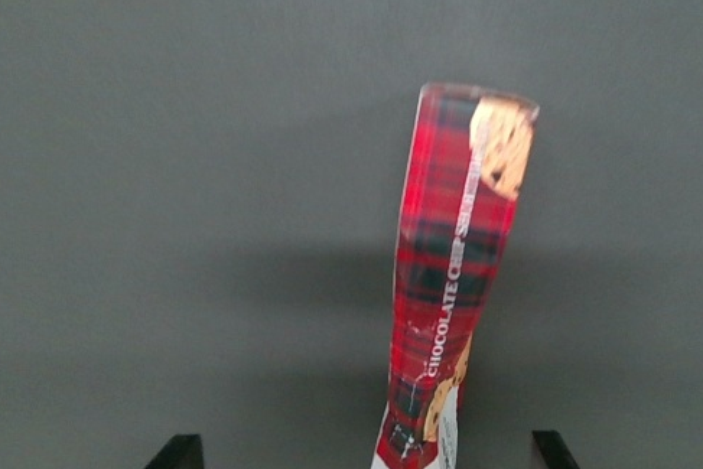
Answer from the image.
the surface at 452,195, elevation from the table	86 millimetres
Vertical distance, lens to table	292 millimetres
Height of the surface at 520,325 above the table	0 millimetres
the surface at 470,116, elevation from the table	86 millimetres
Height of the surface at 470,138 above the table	87 millimetres
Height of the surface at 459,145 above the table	86 millimetres
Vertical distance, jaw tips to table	149 millimetres
